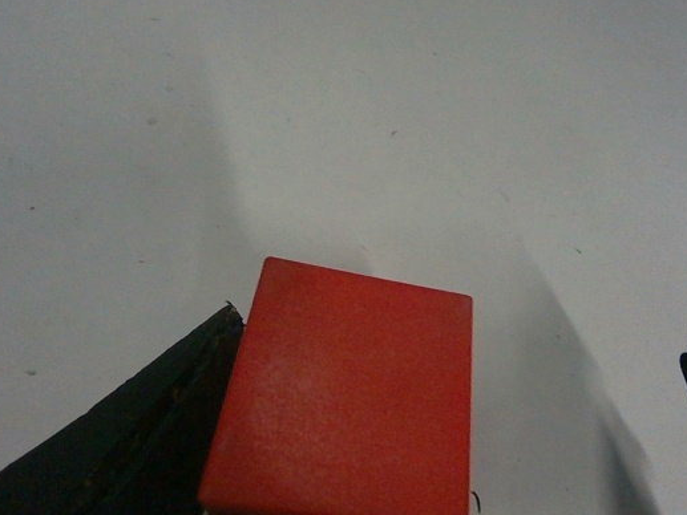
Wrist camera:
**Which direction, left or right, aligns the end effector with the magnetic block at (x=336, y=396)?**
Left.

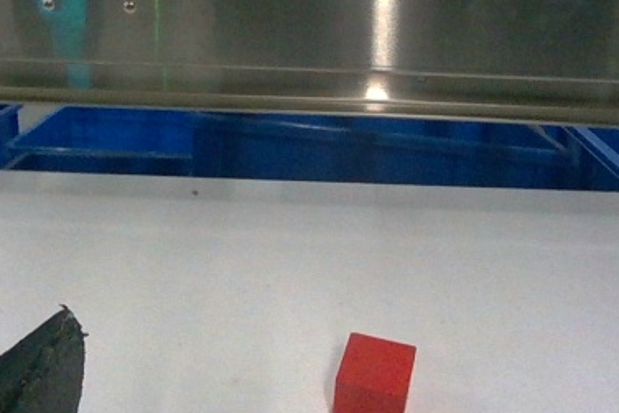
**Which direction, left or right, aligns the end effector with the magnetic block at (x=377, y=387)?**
Right.

